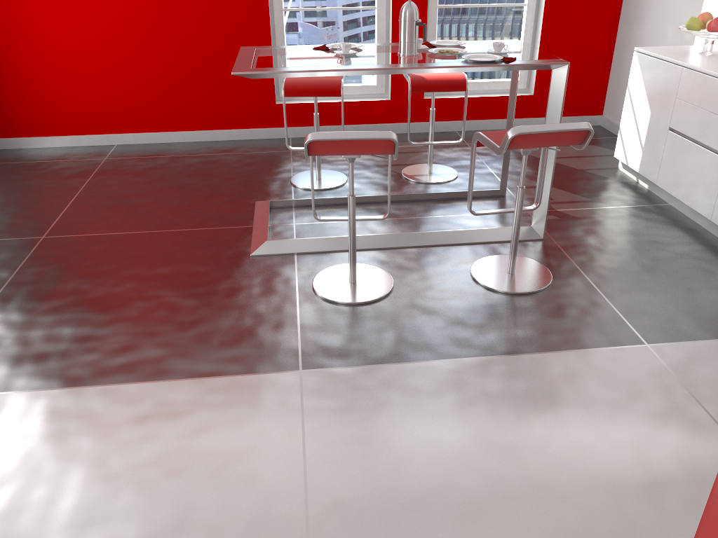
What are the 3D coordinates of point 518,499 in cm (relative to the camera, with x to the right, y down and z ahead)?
(50, 73, 196)

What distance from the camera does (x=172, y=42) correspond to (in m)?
5.06

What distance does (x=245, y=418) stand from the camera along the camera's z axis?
7.57 ft

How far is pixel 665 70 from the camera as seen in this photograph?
3971 millimetres

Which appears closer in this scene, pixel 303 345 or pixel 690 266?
pixel 303 345

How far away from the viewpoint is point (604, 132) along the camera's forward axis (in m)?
5.57

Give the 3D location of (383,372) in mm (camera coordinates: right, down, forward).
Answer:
(99, 423, 2545)

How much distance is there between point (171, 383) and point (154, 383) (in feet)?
0.22

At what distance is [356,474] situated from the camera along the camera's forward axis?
206cm

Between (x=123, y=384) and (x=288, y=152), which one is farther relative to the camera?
(x=288, y=152)

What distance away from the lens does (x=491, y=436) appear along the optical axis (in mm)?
2217

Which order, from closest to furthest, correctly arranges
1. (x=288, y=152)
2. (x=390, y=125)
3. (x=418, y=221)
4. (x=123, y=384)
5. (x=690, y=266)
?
(x=123, y=384)
(x=690, y=266)
(x=418, y=221)
(x=288, y=152)
(x=390, y=125)

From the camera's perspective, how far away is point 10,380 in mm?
2523

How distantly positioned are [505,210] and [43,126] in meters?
4.07

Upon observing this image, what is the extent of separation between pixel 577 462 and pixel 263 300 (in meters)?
1.61

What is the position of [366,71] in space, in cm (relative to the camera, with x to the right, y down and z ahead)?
(4, -98, 308)

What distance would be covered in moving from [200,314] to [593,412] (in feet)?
5.82

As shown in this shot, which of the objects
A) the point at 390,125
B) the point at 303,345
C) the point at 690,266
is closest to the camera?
the point at 303,345

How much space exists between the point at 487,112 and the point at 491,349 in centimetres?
349

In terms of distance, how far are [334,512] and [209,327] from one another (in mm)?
1208

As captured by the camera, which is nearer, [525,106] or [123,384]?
[123,384]

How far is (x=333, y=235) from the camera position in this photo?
3.71m

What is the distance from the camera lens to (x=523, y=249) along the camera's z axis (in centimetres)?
352
